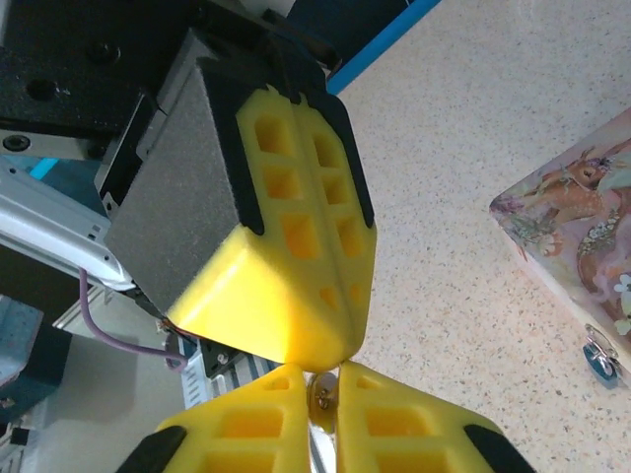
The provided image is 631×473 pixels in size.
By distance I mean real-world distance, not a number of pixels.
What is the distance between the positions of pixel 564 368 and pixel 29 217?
1.564ft

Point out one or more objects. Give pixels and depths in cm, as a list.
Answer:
- padlock [599, 357]: 23.6 cm
- key [319, 396]: 8.8 cm
- desk [473, 118]: 47.3 cm

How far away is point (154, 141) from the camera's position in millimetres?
84

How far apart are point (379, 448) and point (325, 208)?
0.051 meters

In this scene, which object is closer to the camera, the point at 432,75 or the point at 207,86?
the point at 207,86

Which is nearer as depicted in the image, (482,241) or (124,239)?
(124,239)

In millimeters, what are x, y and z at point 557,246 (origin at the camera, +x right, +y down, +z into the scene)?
(161, 4, 255)

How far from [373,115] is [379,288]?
0.297 metres

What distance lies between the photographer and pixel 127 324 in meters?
0.691

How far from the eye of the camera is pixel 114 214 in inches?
4.22

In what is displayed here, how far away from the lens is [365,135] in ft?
1.896

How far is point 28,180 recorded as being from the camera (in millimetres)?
360

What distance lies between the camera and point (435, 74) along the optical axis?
55.8cm

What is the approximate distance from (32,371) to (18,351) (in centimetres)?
7.0

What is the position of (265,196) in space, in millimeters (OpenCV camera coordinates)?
(-10, -9, 76)

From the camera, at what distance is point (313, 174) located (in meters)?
0.091

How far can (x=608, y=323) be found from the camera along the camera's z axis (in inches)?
8.60

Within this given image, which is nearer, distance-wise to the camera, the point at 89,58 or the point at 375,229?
the point at 89,58
